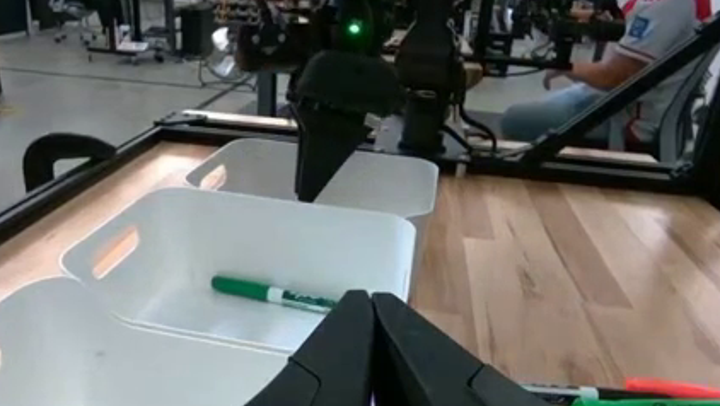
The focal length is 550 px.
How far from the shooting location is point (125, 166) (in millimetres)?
666

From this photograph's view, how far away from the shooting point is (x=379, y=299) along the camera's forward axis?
0.335 ft

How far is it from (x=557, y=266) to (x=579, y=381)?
0.544 feet

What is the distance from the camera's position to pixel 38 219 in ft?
1.678

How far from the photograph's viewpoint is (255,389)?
0.280m

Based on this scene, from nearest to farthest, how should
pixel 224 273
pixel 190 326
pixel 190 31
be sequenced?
pixel 190 326 < pixel 224 273 < pixel 190 31

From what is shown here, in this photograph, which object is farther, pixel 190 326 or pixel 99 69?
pixel 99 69

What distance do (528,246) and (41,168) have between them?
1.754ft

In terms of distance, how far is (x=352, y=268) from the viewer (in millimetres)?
403

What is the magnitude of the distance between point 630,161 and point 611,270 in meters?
0.332

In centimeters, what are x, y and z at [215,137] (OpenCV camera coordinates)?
(-20.1, -9.1, 76.1)

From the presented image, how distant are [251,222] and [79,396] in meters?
0.164

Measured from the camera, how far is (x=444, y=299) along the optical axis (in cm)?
44.7

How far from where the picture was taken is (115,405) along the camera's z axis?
0.965 ft

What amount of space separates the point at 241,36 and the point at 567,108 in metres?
1.429

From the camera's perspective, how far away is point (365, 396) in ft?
0.215

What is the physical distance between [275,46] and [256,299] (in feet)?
0.610

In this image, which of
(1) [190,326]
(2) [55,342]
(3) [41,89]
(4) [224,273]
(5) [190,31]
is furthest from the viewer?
(5) [190,31]

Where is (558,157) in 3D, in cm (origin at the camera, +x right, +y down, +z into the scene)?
(26.9, -6.1, 77.2)

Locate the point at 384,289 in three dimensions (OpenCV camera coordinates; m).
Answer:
(0.017, 0.063, 0.401)

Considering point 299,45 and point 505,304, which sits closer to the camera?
point 299,45

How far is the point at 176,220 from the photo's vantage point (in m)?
0.408

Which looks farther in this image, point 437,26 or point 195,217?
point 437,26
